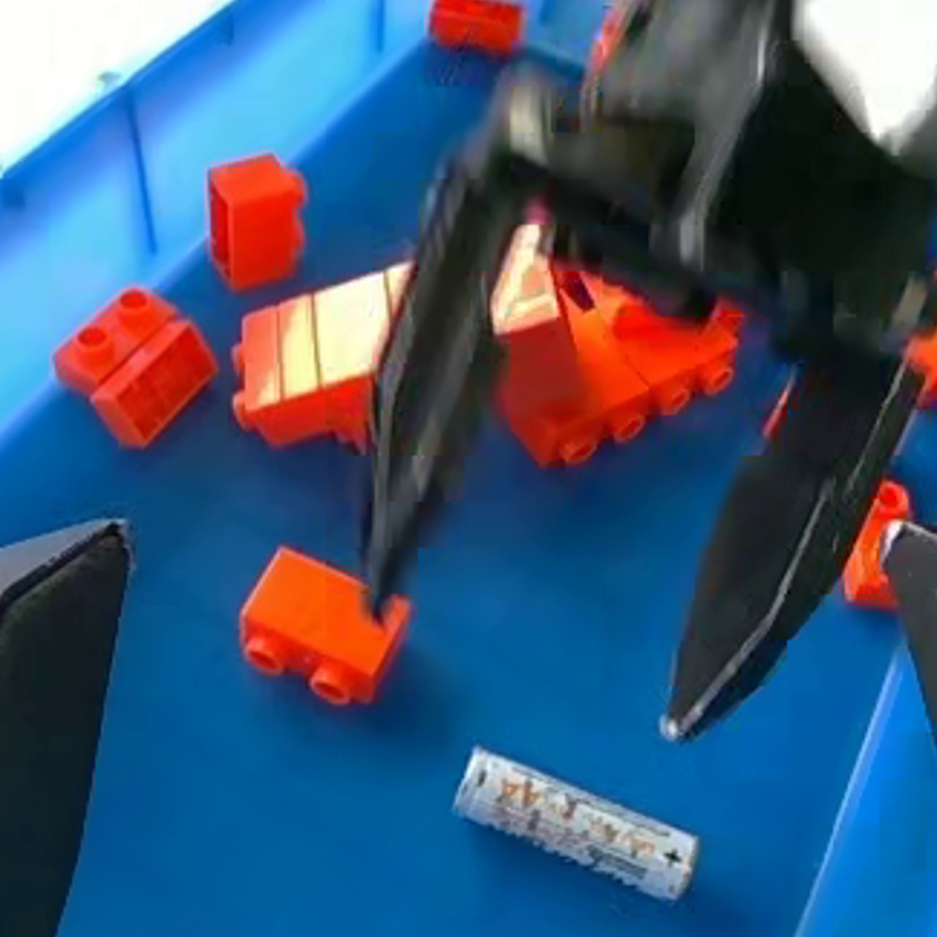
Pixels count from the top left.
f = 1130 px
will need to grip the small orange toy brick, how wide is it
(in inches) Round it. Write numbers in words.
One inch

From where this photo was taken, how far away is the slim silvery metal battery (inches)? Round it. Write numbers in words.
Eight inches

